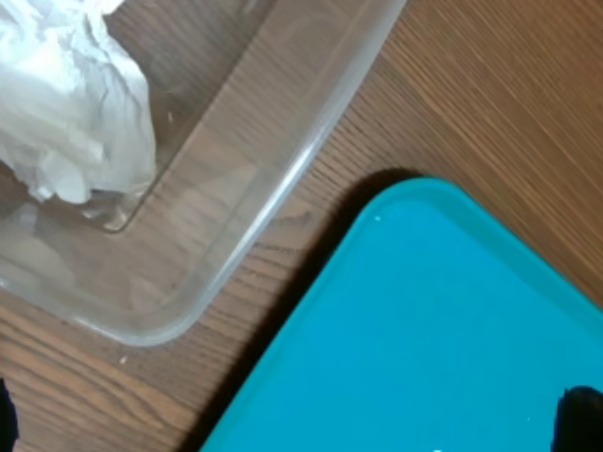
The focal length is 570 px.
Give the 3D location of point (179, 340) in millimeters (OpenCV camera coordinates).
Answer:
(-62, 58, 290)

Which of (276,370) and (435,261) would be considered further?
(435,261)

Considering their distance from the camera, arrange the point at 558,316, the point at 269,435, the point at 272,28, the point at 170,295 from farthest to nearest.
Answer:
the point at 558,316
the point at 269,435
the point at 272,28
the point at 170,295

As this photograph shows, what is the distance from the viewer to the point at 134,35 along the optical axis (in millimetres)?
249

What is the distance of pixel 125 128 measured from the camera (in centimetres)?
24.2

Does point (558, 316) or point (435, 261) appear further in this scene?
point (558, 316)

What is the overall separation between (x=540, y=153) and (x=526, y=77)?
4.9cm

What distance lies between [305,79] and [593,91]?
0.827 feet

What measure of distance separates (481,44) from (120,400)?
276 millimetres

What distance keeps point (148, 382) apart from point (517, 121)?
261 mm

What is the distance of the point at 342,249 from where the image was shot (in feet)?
1.00

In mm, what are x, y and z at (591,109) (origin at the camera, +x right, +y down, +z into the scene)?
(188, -76, 372)

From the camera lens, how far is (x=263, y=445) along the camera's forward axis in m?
0.32

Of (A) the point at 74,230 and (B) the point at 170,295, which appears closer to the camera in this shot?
(B) the point at 170,295

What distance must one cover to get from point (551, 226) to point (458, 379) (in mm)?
117

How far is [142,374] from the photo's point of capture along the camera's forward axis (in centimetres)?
28.6

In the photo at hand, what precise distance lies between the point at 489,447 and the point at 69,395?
277 mm

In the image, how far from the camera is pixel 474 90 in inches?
13.03

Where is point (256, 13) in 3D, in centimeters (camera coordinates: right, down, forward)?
(-2.2, -10.2, 27.0)

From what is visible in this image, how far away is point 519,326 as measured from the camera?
381 mm

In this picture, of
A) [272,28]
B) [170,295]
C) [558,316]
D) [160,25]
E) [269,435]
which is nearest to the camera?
[170,295]

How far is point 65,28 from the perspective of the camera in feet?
0.66

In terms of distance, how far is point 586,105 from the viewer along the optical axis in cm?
36.9
